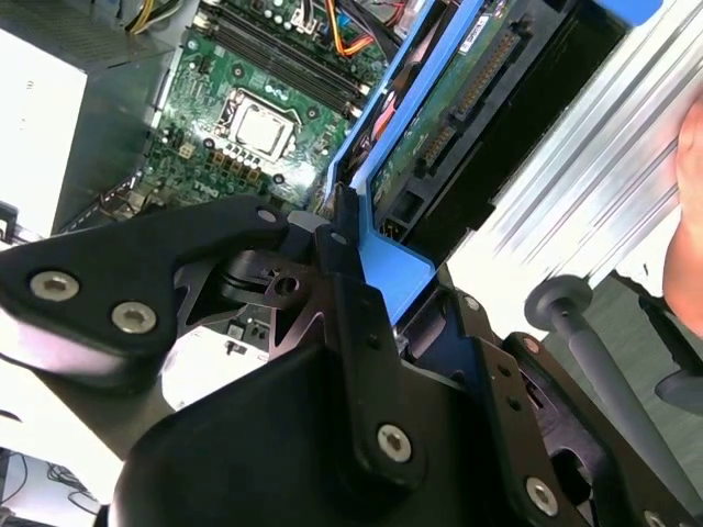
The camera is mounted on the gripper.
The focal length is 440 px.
Q1. Which object lies further away from the lens, the spot at pixel (112, 340) or the spot at pixel (363, 64)?
A1. the spot at pixel (363, 64)

Q2. Estimate the distance from the camera to the spot at pixel (303, 163). Answer in mm. No need to be exact. Spell it out.
A2. four hundred thirty-one millimetres

Q3. Which has the lower depth value, the spot at pixel (130, 280) or the spot at pixel (292, 118)?
A3. the spot at pixel (130, 280)

Q4. I'm trying to tell which is farther from the camera, the spot at pixel (679, 383) or the spot at pixel (536, 493).
A4. the spot at pixel (679, 383)

Q5. Work out how far the spot at pixel (679, 383) is from the spot at pixel (130, 280). Answer in mm. No need to be exact. Spell it out.
A5. nine hundred twenty-seven millimetres

